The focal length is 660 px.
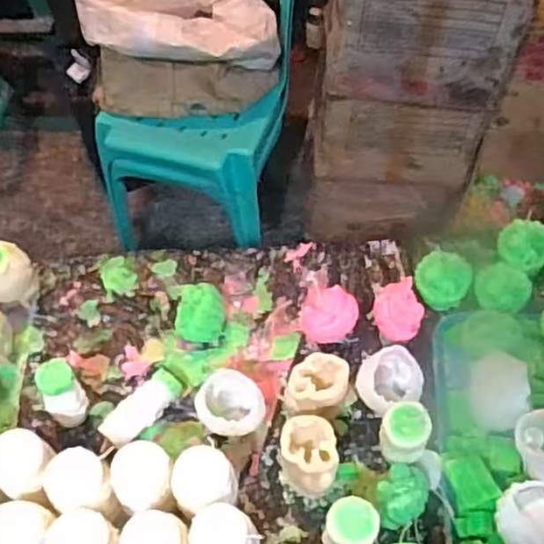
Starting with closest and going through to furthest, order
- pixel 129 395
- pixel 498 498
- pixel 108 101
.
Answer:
pixel 498 498
pixel 129 395
pixel 108 101

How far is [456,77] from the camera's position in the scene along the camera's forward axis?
4.272 ft

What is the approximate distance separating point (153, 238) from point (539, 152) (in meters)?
0.999

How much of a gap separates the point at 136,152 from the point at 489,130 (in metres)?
0.819

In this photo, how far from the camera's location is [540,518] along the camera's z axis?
2.140ft

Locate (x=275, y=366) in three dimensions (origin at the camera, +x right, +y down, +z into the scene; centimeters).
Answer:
(0.4, 11.9, 81.7)

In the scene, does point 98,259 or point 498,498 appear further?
point 98,259

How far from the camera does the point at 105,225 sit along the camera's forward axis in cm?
176.4

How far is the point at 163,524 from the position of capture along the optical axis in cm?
61.9

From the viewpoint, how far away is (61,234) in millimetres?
1767

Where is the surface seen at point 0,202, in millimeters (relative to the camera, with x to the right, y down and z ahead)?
(-740, -187, 1843)

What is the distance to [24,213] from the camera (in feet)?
5.942

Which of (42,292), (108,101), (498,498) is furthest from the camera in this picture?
(108,101)

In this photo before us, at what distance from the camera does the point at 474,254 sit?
2.878 feet

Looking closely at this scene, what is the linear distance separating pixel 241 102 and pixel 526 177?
723 millimetres

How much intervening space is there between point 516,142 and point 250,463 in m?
1.146

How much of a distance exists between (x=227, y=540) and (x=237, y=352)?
0.264 metres

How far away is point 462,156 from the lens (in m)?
1.467

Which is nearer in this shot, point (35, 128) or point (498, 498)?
point (498, 498)

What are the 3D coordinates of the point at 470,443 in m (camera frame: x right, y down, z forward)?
(0.233, 0.201, 0.752)

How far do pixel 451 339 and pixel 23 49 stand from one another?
1440mm

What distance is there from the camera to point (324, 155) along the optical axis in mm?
1496

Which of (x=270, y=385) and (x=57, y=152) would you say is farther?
(x=57, y=152)
